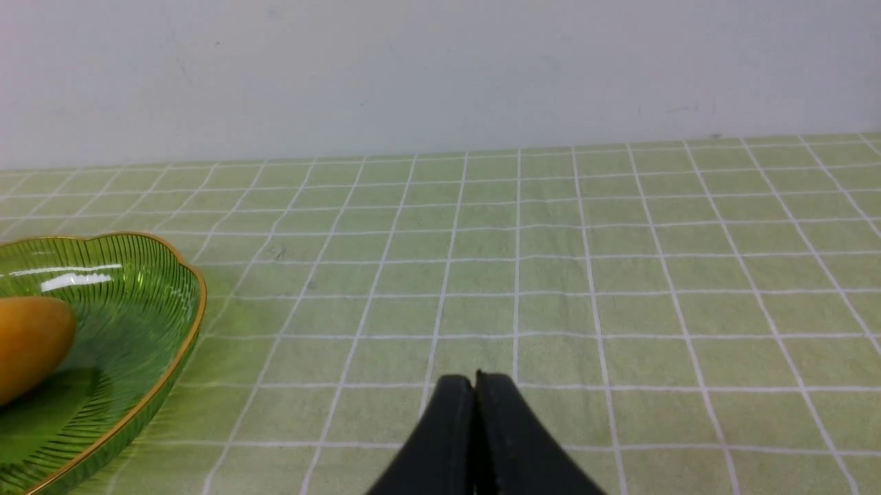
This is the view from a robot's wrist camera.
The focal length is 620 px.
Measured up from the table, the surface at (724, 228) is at 0 cm.
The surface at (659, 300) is 0 cm above the table.
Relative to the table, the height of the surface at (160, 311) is 2 cm.
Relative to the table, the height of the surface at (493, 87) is 6 cm.
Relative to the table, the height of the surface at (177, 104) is 6 cm.
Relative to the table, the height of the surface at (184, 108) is 6 cm.
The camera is 27 cm above the table.
